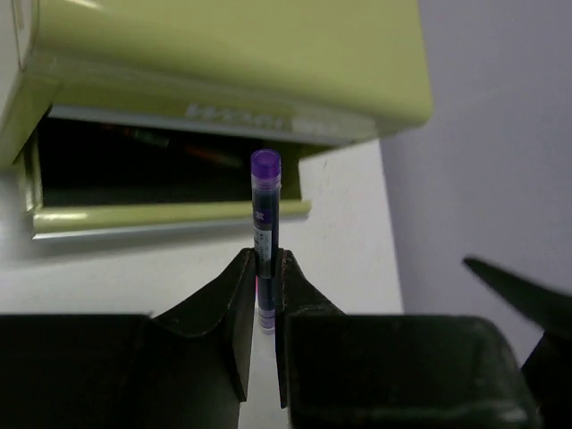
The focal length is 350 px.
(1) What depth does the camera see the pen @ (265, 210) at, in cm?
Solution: approximately 11.8 centimetres
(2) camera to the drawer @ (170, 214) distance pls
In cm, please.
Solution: approximately 25.6 centimetres
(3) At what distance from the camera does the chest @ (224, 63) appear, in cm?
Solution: approximately 14.9 centimetres
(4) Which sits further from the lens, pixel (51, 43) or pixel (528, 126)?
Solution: pixel (528, 126)
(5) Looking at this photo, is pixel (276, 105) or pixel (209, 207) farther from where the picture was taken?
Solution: pixel (209, 207)
